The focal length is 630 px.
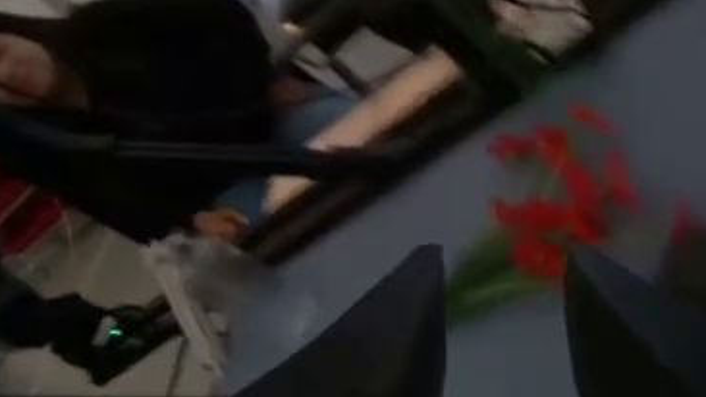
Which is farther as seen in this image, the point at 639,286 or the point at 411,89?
the point at 411,89

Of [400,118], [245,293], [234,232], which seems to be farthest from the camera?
[234,232]

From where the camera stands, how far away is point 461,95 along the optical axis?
54.5 centimetres

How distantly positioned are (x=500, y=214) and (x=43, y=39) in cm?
117.3

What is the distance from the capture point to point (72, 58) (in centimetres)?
133.6

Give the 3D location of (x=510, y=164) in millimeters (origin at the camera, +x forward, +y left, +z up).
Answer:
(461, -118, 25)

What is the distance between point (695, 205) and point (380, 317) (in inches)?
11.95

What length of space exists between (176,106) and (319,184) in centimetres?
82.7

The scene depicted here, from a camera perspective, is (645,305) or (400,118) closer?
(645,305)

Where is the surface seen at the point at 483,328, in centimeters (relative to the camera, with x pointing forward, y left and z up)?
(39.6, -8.3, -8.2)

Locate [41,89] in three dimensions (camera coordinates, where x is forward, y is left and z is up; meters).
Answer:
(1.271, 0.579, 0.208)

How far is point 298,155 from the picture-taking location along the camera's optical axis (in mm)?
574

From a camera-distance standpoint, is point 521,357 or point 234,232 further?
point 234,232

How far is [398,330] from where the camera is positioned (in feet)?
0.244

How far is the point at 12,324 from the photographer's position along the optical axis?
0.771 m

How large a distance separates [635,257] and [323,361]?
311mm

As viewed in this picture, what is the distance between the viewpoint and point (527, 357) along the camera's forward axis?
1.168 ft

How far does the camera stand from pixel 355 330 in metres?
0.075

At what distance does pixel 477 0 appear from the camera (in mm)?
460

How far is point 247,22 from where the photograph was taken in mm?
1459

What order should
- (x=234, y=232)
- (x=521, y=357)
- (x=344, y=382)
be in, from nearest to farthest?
(x=344, y=382)
(x=521, y=357)
(x=234, y=232)

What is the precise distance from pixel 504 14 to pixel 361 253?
0.774 feet
